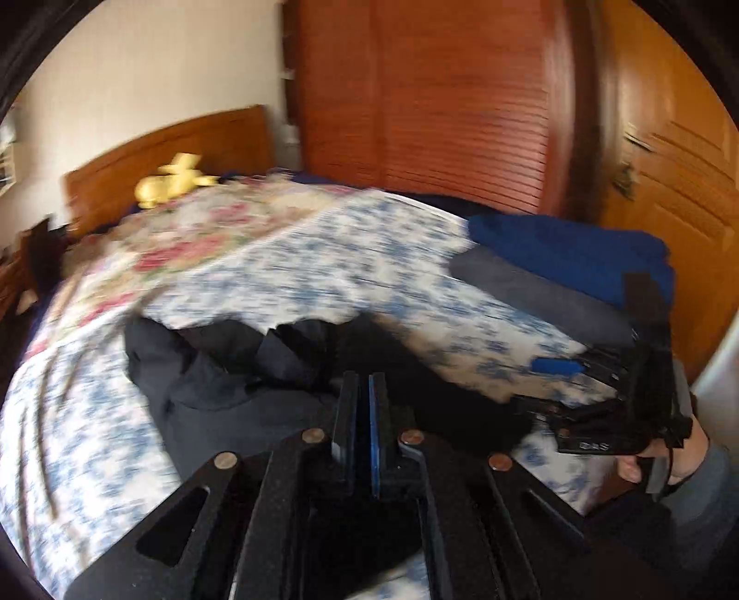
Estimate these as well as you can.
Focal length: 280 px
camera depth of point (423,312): 45.2cm
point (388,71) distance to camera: 76.9cm
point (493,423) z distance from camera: 24.1cm
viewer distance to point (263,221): 87.5cm
